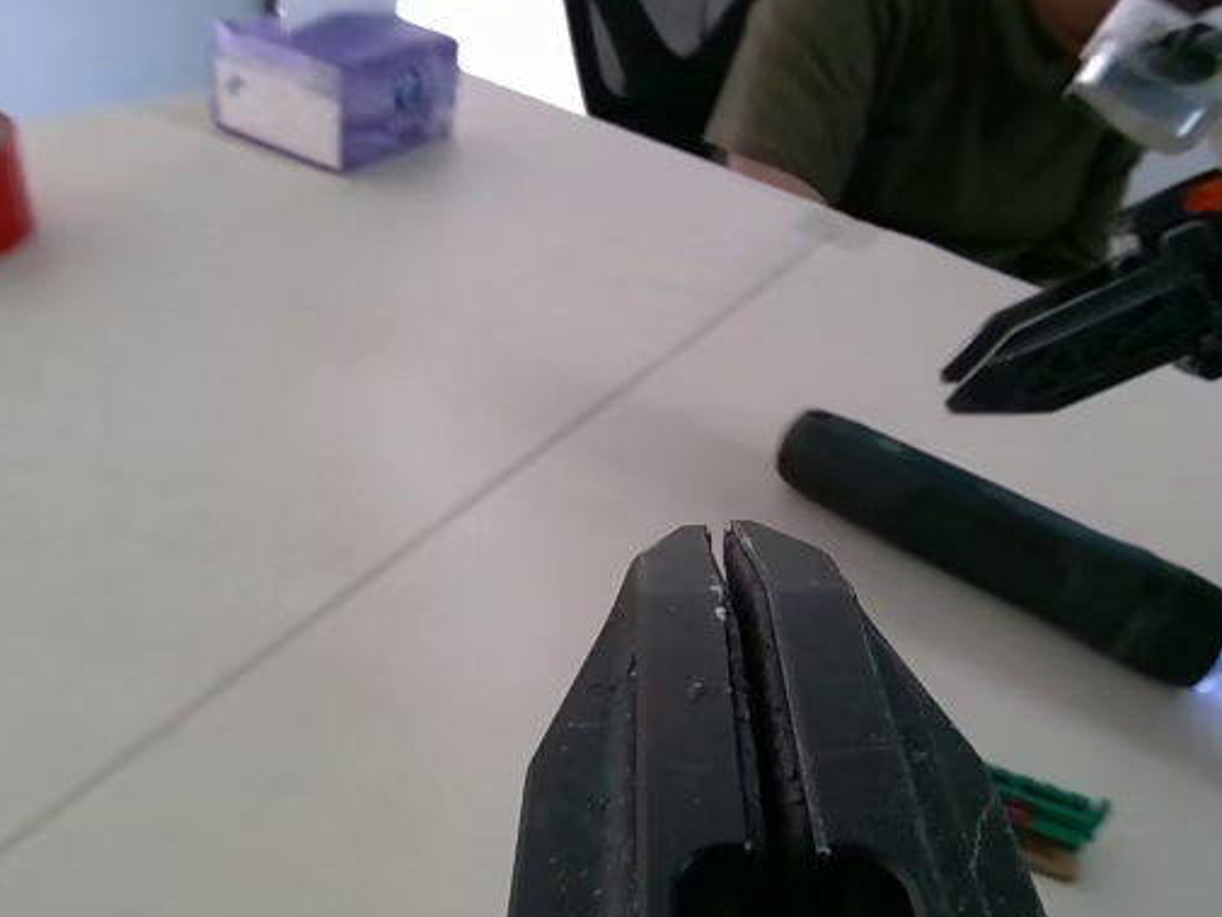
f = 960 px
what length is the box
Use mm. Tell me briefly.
close to 152 mm
